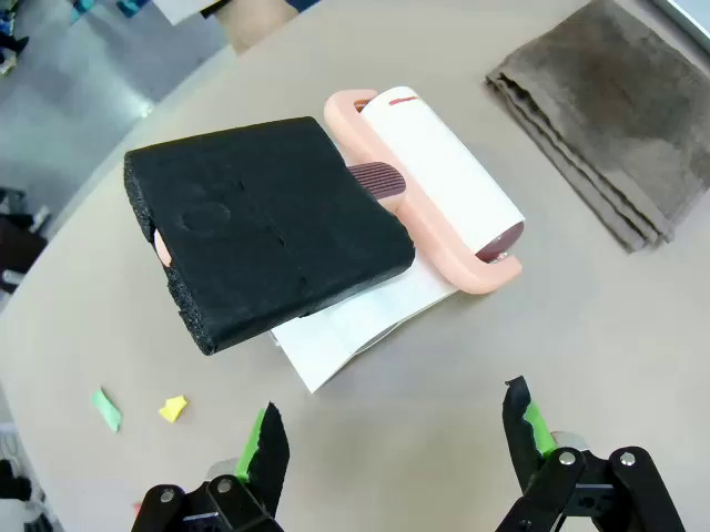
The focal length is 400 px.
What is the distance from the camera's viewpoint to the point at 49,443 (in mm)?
276

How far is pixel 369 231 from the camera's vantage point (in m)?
0.14

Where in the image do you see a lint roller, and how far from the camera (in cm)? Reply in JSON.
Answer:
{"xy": [444, 183], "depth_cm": 18.4}

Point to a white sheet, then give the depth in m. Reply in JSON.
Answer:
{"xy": [355, 321], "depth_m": 0.155}

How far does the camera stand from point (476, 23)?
0.845 ft

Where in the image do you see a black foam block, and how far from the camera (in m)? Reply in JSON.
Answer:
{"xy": [267, 227], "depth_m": 0.125}

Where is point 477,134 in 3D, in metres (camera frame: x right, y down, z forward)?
(0.076, -0.101, 0.246)

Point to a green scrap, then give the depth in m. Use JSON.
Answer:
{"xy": [107, 409], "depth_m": 0.267}

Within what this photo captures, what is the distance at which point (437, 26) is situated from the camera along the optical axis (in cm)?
26.2

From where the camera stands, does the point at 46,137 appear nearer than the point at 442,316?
No

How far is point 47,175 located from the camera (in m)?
1.14

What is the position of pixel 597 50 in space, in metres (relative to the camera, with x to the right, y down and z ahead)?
(0.174, -0.176, 0.225)

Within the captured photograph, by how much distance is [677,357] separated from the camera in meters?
0.20

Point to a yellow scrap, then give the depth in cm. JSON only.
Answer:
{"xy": [173, 409], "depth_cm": 25.5}

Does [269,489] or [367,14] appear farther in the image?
[367,14]

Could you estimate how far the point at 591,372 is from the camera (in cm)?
21.5

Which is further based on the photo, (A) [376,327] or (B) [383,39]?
(B) [383,39]

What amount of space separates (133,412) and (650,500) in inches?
12.41

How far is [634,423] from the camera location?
0.672ft

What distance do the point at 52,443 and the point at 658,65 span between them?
2.008 ft

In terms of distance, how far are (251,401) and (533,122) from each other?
26.3 cm

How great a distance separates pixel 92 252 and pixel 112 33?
1402 mm
